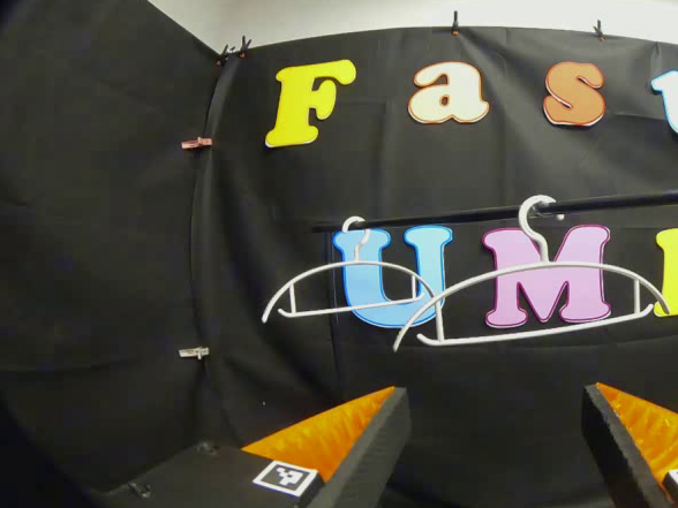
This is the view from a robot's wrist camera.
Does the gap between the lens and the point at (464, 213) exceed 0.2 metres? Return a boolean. true
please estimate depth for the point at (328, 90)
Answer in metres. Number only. 1.104
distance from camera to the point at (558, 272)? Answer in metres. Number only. 0.821
